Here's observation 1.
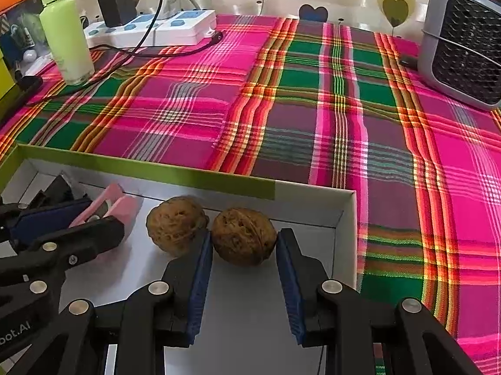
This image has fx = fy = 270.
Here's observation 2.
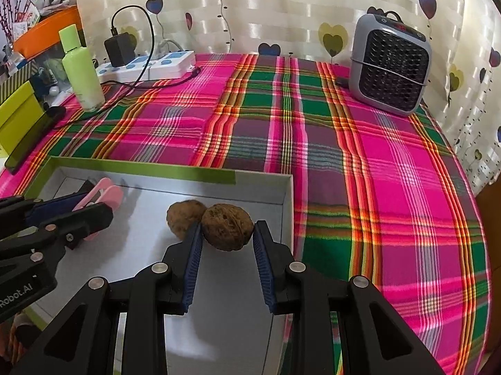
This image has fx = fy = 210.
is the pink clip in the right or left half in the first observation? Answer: Left
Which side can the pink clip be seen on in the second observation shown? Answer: Left
